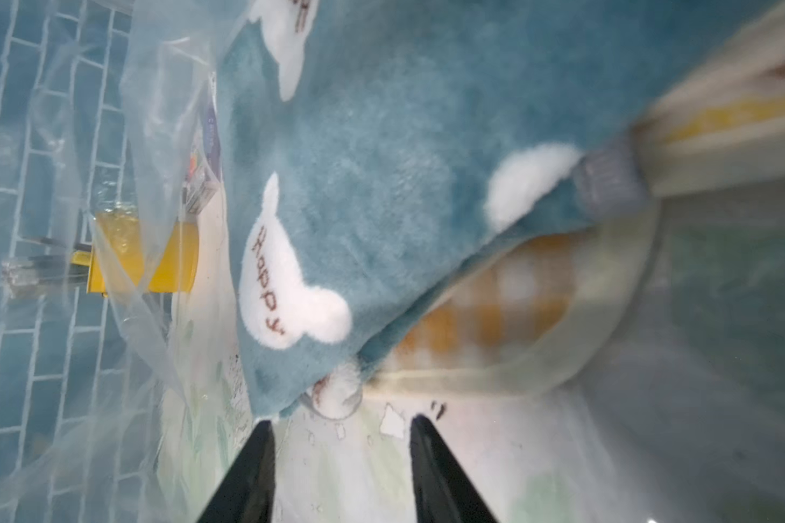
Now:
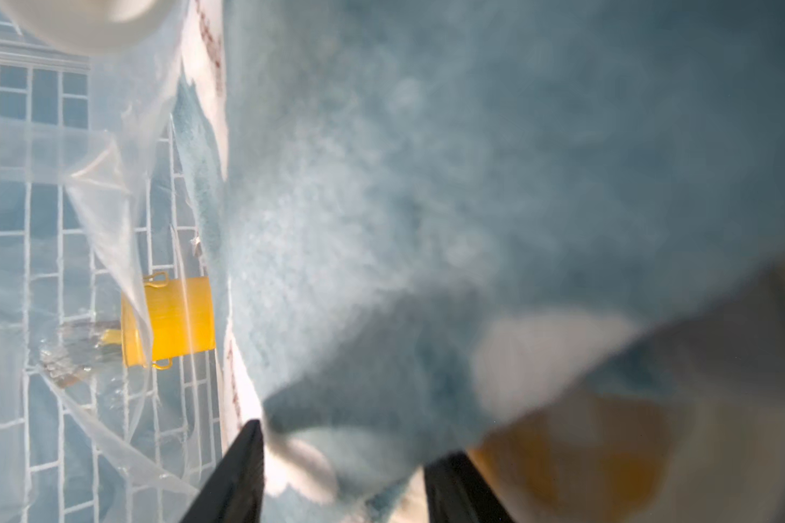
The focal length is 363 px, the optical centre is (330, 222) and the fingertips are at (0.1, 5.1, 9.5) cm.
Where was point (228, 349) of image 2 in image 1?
[258, 235]
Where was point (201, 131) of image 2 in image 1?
[254, 63]
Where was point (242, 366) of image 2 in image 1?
[282, 239]
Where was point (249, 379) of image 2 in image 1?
[291, 247]
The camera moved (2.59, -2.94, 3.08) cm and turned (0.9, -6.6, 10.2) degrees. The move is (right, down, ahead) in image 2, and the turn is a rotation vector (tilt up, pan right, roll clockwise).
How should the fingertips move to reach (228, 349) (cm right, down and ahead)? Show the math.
In image 1: (258, 235)
Lens distortion: small
Without the rotation = (258, 235) rotated by (-0.9, 6.6, -10.2) degrees = (304, 249)
Shift in y = 249 - 349 = -100 px
Pixels from centre = 249 - 222 = 27 px
Depth = (focal length × move down - pixels from centre × move ahead) / shift = (363 × (-2.94) - 27 × 3.08) / (-100) = (-1067.22 - 83.16) / (-100) = -1150.38 / (-100) = 11.5 cm
Right of the camera ≈ -3.2 cm
Down from the camera ≈ 3.7 cm
From the fingertips = (right, down, depth) - fingertips = (-3.2, 3.7, 11.5) - (0.1, 5.1, 9.5) = (-3.3, -1.4, 2.0) cm
If I closed now, would that point be between the fingertips? no
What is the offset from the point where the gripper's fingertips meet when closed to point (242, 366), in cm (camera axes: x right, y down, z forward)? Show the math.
In image 1: (282, 239)
Lens distortion: small
Without the rotation = (282, 239) rotated by (-0.9, 6.6, -10.2) degrees = (328, 249)
Shift in y = 249 - 366 = -117 px
Pixels from centre = 249 - 222 = 27 px
Depth = (focal length × move down - pixels from centre × move ahead) / shift = (363 × (-2.94) - 27 × 3.08) / (-117) = (-1067.22 - 83.16) / (-117) = -1150.38 / (-117) = 9.8 cm
Right of the camera ≈ -2.4 cm
Down from the camera ≈ 3.7 cm
From the fingertips = (right, down, depth) - fingertips = (-2.4, 3.7, 9.8) - (0.1, 5.1, 9.5) = (-2.5, -1.4, 0.3) cm
If I closed now, would that point be between the fingertips? maybe
